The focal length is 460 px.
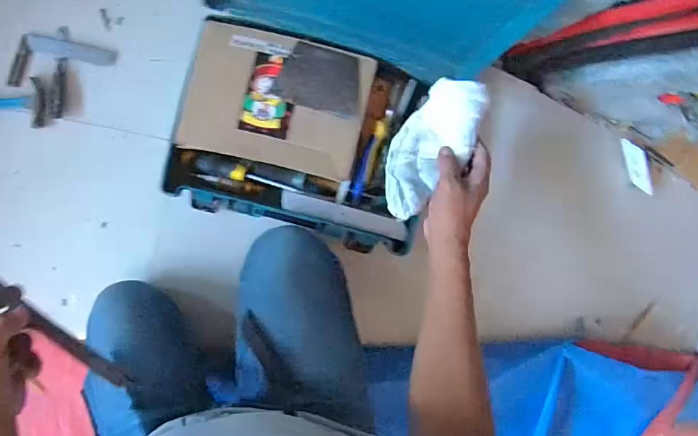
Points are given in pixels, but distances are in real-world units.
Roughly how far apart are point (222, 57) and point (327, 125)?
0.190 metres

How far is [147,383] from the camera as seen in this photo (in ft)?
1.701

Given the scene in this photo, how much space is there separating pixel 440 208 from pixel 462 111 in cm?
14.1

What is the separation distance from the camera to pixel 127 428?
470 millimetres

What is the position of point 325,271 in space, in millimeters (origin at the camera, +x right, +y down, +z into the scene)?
(-35, 79, 664)

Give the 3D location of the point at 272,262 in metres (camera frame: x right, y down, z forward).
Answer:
(-0.113, 0.066, 0.658)

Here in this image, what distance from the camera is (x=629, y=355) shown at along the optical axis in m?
0.907

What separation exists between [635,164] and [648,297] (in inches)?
13.24

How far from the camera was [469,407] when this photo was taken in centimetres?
41.4

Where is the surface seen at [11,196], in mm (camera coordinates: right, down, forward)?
(-616, -60, 672)

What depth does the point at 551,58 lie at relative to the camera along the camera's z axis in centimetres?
71.4

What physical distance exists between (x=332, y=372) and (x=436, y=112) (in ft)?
1.192

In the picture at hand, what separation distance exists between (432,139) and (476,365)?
0.293m

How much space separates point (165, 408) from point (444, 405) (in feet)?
1.109

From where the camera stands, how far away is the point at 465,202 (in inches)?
20.97

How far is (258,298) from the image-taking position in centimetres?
61.9

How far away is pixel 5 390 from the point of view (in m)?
0.323

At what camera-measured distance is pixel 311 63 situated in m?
0.662
